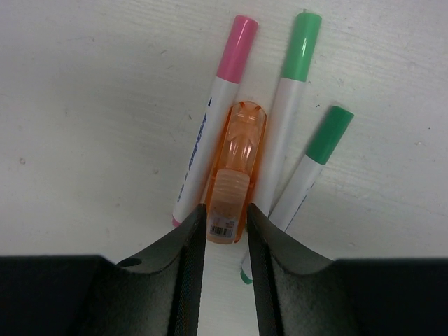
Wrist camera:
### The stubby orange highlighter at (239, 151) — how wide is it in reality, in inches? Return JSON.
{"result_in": 1.0}

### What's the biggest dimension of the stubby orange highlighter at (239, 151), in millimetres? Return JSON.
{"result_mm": 84}

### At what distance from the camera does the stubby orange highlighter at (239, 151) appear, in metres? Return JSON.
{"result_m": 0.149}

